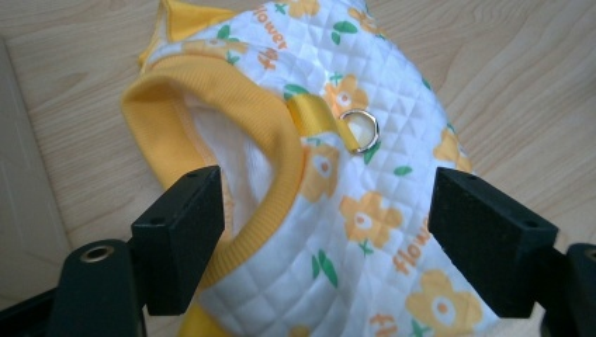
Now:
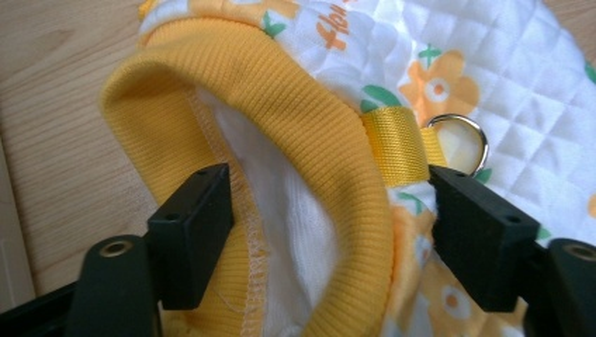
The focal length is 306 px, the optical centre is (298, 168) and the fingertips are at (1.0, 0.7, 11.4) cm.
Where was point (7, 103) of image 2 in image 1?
[38, 122]
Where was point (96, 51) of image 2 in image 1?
[104, 86]
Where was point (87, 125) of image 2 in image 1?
[100, 135]
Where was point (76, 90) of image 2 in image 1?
[90, 112]
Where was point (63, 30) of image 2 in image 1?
[79, 73]
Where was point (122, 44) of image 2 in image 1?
[124, 81]
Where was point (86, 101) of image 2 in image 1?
[98, 119]
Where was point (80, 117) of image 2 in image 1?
[95, 129]
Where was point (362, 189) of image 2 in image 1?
[285, 137]
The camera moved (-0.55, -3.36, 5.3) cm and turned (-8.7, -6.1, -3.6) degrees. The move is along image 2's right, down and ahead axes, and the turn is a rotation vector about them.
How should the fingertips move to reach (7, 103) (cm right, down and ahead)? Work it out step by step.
Match in image 1: (38, 122)
Lens distortion: small
Without the rotation = (38, 122) rotated by (8.7, 6.1, 3.6) degrees = (86, 64)
Disparity in x = 86 − 7 = 79 px
Pixels from centre = 86 − 298 = -212 px
Depth = (focal length × move right − pixels from centre × move ahead) / disparity = (306 × (-0.55) − (-212) × 5.3) / 79 = (-168.3 − (-1123.6)) / 79 = 955.3 / 79 = 12.1 cm
Right of the camera = (x − centre x) × depth / focal length = (7 − 298) × 12.1 / 306 = -11.5 cm
Down from the camera = (y − centre y) × depth / focal length = (103 − 168) × 12.1 / 306 = -2.6 cm
Offset = (right, down, depth) − fingertips = (-11.5, -2.6, 12.1) − (1.0, 0.7, 11.4) = (-12.5, -3.3, 0.7) cm
Between the fingers? no
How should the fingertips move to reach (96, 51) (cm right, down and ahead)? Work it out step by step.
Match in image 1: (104, 86)
Lens distortion: small
Without the rotation = (104, 86) rotated by (8.7, 6.1, 3.6) degrees = (145, 29)
Disparity in x = 145 − 96 = 49 px
Pixels from centre = 145 − 298 = -153 px
Depth = (focal length × move right − pixels from centre × move ahead) / disparity = (306 × (-0.55) − (-153) × 5.3) / 49 = (-168.3 − (-810.9)) / 49 = 642.6 / 49 = 13.1 cm
Right of the camera = (x − centre x) × depth / focal length = (96 − 298) × 13.1 / 306 = -8.6 cm
Down from the camera = (y − centre y) × depth / focal length = (51 − 168) × 13.1 / 306 = -5.0 cm
Offset = (right, down, depth) − fingertips = (-8.6, -5.0, 13.1) − (1.0, 0.7, 11.4) = (-9.6, -5.7, 1.7) cm
Between the fingers? no
